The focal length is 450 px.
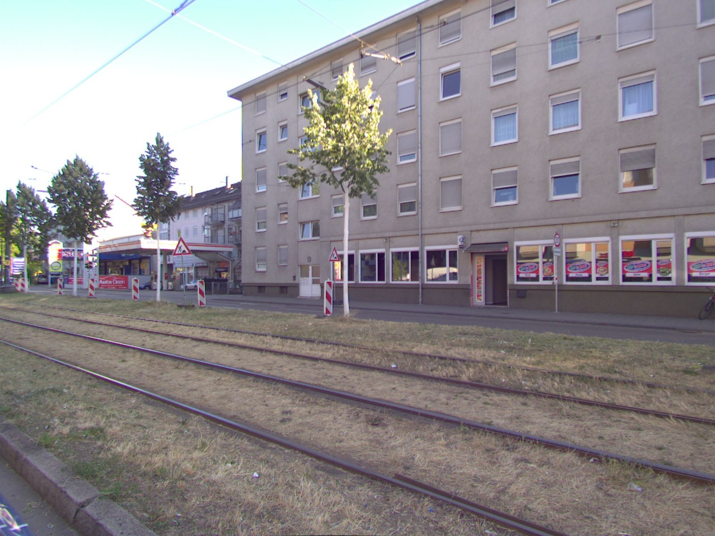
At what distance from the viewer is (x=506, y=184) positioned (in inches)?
804

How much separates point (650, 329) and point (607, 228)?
17.0 ft

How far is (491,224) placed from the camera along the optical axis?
2071 centimetres

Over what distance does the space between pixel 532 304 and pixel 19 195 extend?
35174mm

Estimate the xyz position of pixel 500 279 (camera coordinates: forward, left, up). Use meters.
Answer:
(23.96, -7.52, -0.60)

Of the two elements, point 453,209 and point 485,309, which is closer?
point 485,309

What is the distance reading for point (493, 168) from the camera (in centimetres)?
2070

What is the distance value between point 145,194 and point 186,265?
50.0 metres

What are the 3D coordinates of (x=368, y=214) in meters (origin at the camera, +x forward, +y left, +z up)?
(27.73, -0.68, 3.24)

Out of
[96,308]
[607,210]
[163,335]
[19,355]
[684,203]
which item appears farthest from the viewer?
[96,308]

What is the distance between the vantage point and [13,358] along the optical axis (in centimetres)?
746

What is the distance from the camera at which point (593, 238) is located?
18260 millimetres

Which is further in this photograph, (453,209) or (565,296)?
(453,209)

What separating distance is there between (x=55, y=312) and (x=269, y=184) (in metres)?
15.6

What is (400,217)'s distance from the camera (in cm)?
2367

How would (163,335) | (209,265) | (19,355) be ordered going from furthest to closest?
(209,265) → (163,335) → (19,355)

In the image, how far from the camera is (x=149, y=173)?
19.2m

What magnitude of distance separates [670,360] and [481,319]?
995 cm

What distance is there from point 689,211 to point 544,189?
5009 millimetres

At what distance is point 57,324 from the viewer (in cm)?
1385

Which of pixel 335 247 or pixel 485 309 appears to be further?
pixel 335 247

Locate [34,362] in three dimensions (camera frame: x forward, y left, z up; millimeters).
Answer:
(7064, 5292, -1502)

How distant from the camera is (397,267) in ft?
97.8
